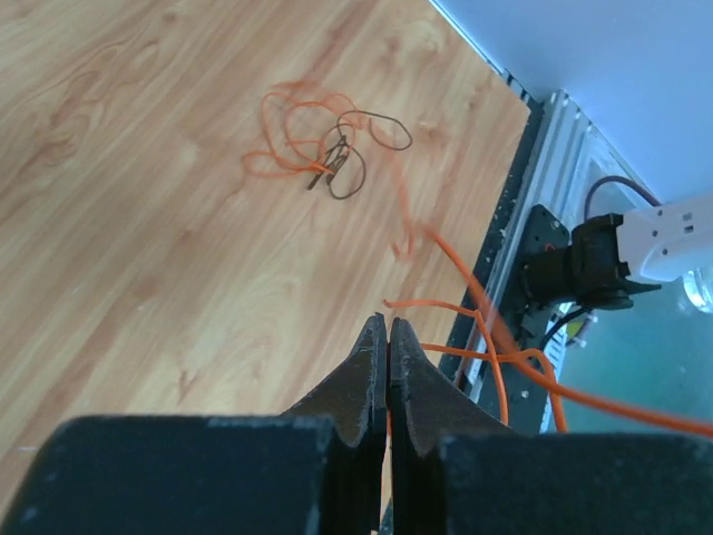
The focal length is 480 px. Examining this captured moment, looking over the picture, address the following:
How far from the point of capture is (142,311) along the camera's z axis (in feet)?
1.151

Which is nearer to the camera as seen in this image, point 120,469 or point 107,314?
point 120,469

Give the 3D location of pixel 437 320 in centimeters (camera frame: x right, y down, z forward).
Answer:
(8.3, 5.4, 48.5)

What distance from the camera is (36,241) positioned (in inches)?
12.91

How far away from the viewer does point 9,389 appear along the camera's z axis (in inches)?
12.02

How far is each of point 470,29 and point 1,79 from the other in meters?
0.521

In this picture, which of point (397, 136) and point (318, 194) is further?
point (397, 136)

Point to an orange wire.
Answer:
[487, 309]

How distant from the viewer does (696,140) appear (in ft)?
2.157

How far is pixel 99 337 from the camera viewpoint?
335 mm

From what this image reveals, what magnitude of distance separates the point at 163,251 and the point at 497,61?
552mm

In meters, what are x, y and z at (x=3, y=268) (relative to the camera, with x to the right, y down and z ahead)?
(-0.220, 0.000, 0.317)

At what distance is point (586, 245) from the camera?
0.456 metres

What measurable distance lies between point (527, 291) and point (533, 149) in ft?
0.693

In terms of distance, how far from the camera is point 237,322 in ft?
1.257

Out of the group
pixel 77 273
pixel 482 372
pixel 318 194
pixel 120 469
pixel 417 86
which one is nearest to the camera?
pixel 120 469

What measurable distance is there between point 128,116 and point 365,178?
0.682ft

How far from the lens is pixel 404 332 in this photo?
0.127 m
